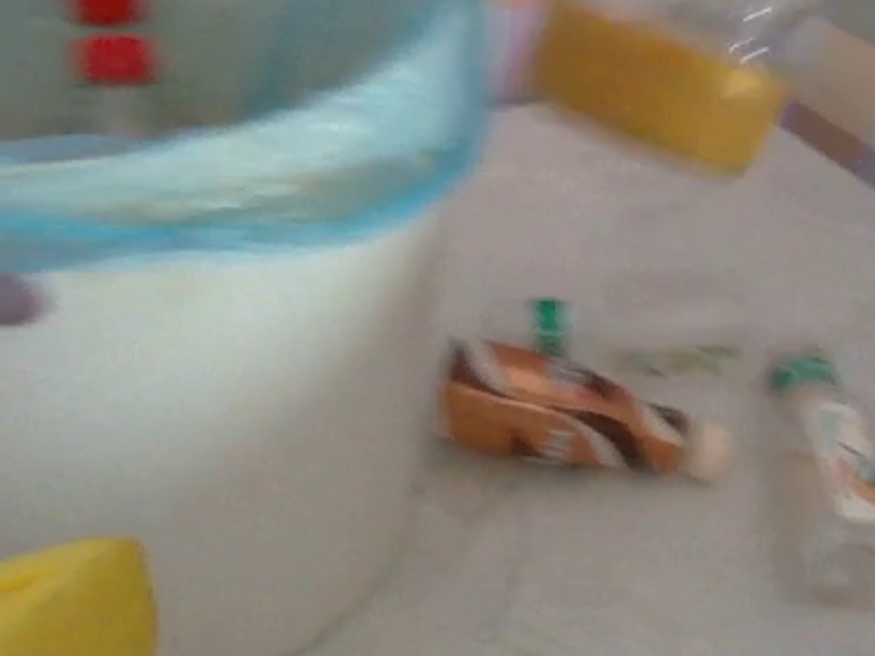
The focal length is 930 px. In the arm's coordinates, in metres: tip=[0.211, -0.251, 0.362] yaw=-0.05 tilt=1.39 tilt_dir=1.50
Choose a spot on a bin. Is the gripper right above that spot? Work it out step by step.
Bin: at (109, 424)
Going straight down, the gripper lands: below the image
Offset right in the image ~ -0.117 m
Offset up in the image ~ 0.137 m
Image right, in the arm's axes = (cos(yaw), sin(yaw)) = (cos(-0.05), sin(-0.05)) = (0.999, -0.050)
Image up, in the arm's axes = (-sin(yaw), cos(yaw)) = (0.050, 0.999)
Move = offset right * image right + offset up * image up = -0.117 * (0.999, -0.050) + 0.137 * (0.050, 0.999) = (-0.110, 0.143) m
Goal = tip + move = (0.211, -0.251) + (-0.110, 0.143) = (0.101, -0.108) m
Distance to move = sqrt((-0.110)**2 + 0.143**2) = 0.180 m
Lined up (within 0.02 m)? 0.180 >= 0.02, so no
